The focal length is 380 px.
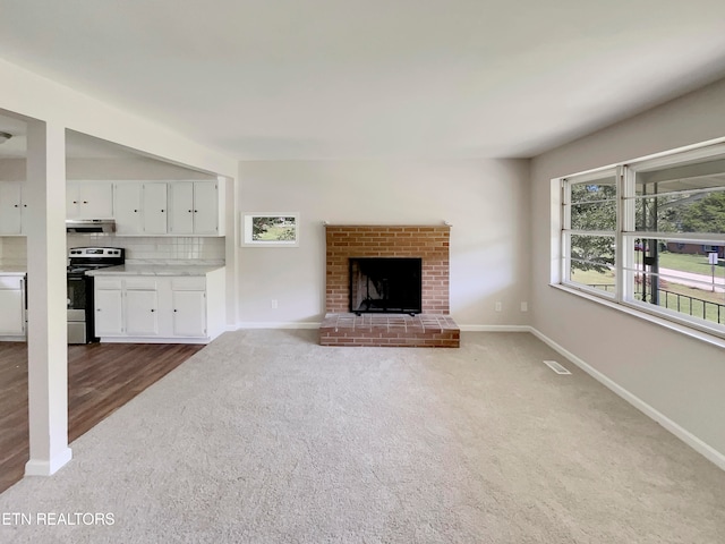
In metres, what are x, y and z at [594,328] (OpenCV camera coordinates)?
(2.20, 0.53, 3.63)

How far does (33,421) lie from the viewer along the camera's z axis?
221 cm

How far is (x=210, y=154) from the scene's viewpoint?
440 centimetres

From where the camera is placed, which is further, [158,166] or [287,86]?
[158,166]

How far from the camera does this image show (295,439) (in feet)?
8.36

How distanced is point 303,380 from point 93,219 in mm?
3635

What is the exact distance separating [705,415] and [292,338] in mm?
3924

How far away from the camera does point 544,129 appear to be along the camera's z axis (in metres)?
3.50

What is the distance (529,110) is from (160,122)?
9.75 ft

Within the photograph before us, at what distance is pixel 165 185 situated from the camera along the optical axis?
4918 mm

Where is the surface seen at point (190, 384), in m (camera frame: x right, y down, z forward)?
(-1.55, 1.02, 3.46)

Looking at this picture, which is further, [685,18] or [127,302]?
[127,302]

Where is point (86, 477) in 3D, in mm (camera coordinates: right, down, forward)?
(-1547, 1153, 2150)

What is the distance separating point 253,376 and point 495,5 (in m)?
3.34

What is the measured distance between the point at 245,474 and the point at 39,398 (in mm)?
1268

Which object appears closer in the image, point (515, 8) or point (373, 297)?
point (515, 8)

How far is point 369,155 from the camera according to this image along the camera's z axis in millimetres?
4797

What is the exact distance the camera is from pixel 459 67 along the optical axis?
6.94 feet

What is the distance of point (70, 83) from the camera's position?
228cm

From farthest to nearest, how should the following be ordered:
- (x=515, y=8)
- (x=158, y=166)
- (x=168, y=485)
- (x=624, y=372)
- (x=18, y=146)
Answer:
(x=158, y=166) → (x=18, y=146) → (x=624, y=372) → (x=168, y=485) → (x=515, y=8)

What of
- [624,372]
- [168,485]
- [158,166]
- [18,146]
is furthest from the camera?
[158,166]

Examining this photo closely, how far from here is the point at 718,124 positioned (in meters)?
2.29

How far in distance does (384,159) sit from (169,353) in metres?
3.52
